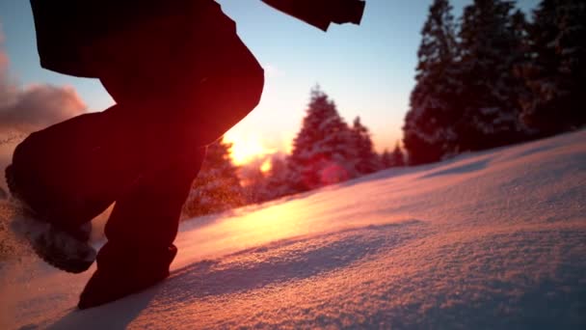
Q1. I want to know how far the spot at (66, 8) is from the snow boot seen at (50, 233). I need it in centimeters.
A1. 52.4 centimeters.

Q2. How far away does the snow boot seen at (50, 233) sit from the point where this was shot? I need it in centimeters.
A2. 73.4 centimeters.

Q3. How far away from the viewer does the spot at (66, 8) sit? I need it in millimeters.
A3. 735 millimeters.

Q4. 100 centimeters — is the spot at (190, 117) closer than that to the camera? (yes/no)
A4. Yes.

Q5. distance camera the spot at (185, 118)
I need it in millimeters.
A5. 746 millimeters.

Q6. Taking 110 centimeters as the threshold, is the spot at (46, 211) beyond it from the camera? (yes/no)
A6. No.

